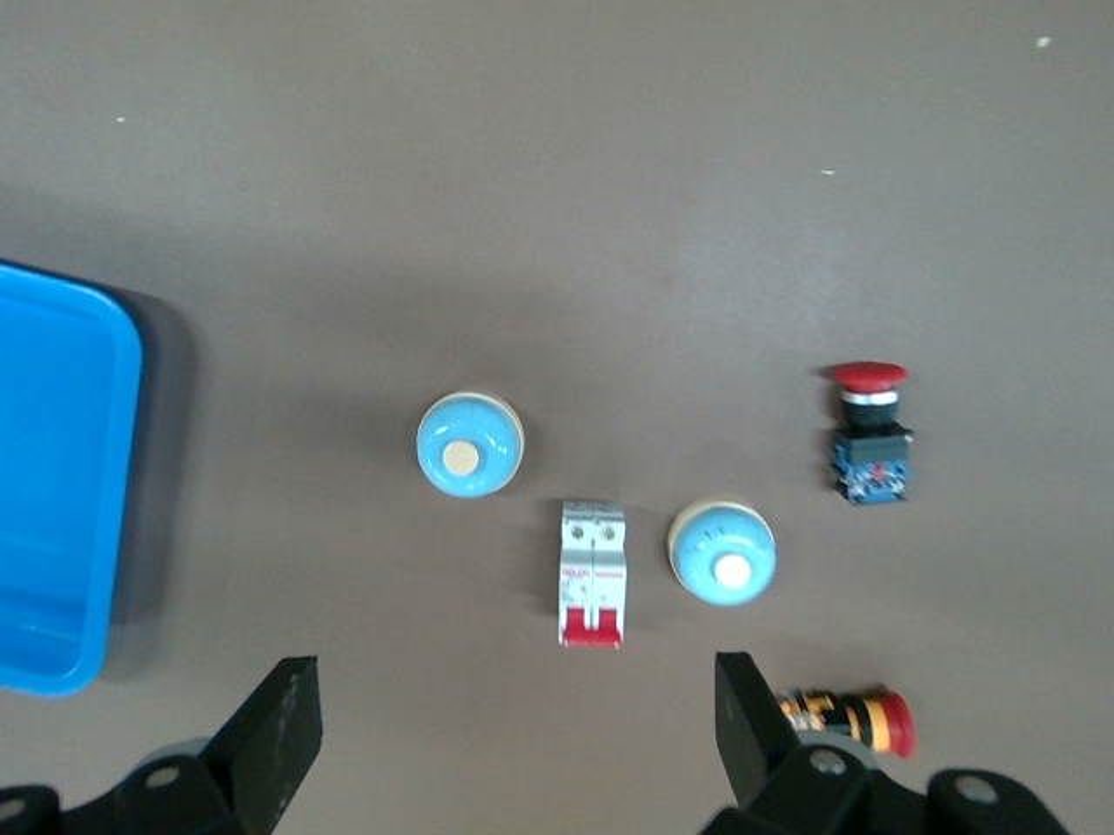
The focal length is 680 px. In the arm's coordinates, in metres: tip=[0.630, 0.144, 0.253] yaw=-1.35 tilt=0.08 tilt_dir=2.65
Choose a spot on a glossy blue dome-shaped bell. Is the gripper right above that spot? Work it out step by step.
Glossy blue dome-shaped bell: pixel (470, 434)
Going straight down, the gripper lands at: (561, 443)
Offset right in the picture ≈ -0.048 m
Offset up in the picture ≈ 0.014 m
Picture right, in the arm's axes = (cos(yaw), sin(yaw)) = (cos(-1.35), sin(-1.35)) = (0.219, -0.976)
Picture up, in the arm's axes = (-sin(yaw), cos(yaw)) = (0.976, 0.219)
Move = offset right · picture right + offset up · picture up = -0.048 · (0.219, -0.976) + 0.014 · (0.976, 0.219) = (0.003, 0.050) m
New position = tip + move = (0.630, 0.144) + (0.003, 0.050) = (0.633, 0.194) m
Distance to move = √(0.003² + 0.050²) = 0.050 m
Lined up (within 0.02 m)? 0.050 ≥ 0.02, so no
